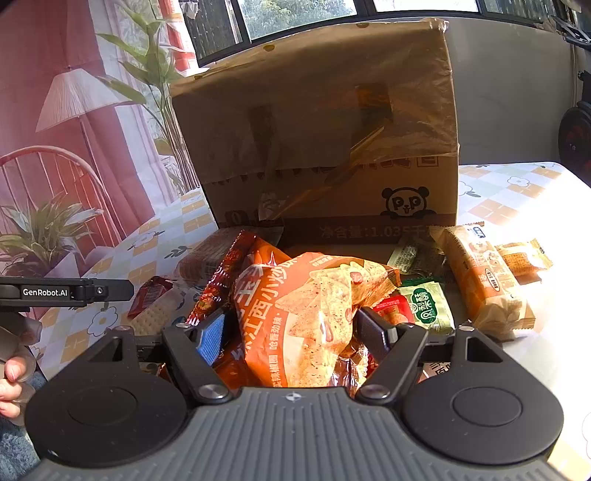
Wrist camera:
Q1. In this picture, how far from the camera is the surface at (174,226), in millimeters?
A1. 505 millimeters, roughly.

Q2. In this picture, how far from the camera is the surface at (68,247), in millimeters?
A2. 434 millimeters, roughly.

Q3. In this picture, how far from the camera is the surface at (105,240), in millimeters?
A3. 523 millimeters, roughly.

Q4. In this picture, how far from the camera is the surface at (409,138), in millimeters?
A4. 213 millimeters, roughly.

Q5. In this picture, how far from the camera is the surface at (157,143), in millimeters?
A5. 653 millimeters, roughly.

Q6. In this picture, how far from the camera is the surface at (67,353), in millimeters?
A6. 250 millimeters, roughly.

